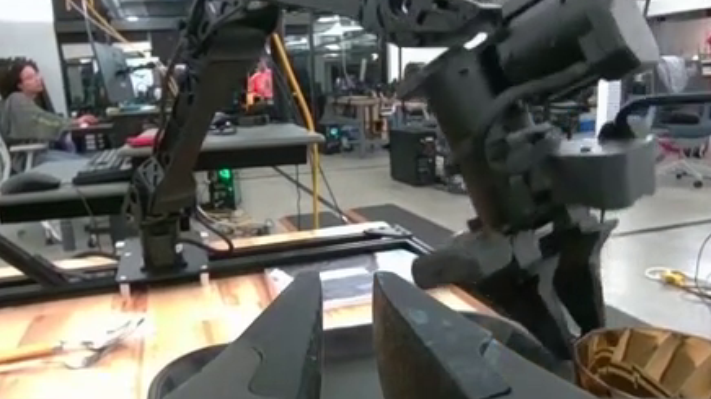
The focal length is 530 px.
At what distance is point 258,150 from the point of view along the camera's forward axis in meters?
1.197

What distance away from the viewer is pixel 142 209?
66.9cm

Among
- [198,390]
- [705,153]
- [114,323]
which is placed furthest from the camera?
[705,153]

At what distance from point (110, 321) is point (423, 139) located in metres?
4.050

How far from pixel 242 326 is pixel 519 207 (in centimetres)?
36.5

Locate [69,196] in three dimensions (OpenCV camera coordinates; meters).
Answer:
(-0.585, -0.007, 1.023)

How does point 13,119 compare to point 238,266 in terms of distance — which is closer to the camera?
point 238,266

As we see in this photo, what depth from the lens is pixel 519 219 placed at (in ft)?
1.132

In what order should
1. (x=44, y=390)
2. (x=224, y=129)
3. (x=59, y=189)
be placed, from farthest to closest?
(x=224, y=129) → (x=59, y=189) → (x=44, y=390)

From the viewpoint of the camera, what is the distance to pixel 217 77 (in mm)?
537

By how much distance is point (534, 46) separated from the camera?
12.98 inches

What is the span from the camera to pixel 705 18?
5.108 m

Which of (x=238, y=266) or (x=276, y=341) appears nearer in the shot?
(x=276, y=341)

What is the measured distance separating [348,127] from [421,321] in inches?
211.37

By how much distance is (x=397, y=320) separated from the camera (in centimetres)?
8.6

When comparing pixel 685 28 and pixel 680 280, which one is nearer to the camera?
pixel 680 280

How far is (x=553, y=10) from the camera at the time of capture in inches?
12.73

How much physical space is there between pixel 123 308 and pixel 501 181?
0.508 meters

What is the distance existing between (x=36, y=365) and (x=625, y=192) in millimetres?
543

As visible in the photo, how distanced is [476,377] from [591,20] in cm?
29.8

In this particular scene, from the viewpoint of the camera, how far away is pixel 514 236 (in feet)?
1.154

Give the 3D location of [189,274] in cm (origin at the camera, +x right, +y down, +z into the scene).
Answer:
(-22.8, 10.3, 70.6)

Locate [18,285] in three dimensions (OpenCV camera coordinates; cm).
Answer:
(-45.9, 11.8, 67.4)
